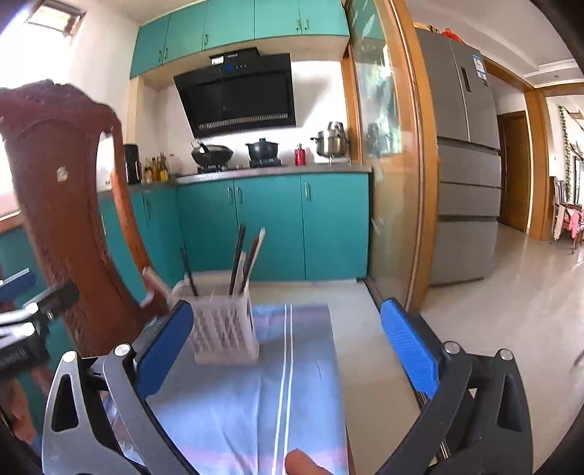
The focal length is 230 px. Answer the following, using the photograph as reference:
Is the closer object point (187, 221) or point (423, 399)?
point (423, 399)

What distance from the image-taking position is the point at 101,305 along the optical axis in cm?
29.1

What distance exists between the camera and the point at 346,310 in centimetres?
125.0

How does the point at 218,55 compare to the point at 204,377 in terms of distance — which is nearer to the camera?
the point at 204,377

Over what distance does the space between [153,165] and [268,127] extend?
1082mm

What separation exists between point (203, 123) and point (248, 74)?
0.576 meters

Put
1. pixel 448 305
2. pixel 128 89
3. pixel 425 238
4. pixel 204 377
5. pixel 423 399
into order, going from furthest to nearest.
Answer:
pixel 128 89 > pixel 448 305 > pixel 425 238 > pixel 423 399 > pixel 204 377

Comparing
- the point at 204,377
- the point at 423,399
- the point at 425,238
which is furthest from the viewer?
the point at 425,238

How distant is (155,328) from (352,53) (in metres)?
2.012

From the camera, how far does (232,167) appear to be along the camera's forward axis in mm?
1769

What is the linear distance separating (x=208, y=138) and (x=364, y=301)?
1.769 metres

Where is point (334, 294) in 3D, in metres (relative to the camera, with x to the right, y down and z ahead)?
(0.277, 0.372, 1.420)

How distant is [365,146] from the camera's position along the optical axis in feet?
4.690

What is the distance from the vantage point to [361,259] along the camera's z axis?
1.479m

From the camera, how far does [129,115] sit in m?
1.297

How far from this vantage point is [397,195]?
977mm

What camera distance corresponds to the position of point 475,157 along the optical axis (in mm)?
1057

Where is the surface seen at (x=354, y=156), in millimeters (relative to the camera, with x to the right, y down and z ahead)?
(506, -651, 1687)

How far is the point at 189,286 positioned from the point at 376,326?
101.4cm

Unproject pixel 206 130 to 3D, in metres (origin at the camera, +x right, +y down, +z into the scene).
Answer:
(-0.724, -0.915, 1.676)

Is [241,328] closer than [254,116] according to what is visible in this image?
Yes

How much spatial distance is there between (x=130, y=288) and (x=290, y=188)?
1076 millimetres

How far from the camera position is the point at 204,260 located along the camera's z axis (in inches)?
59.65
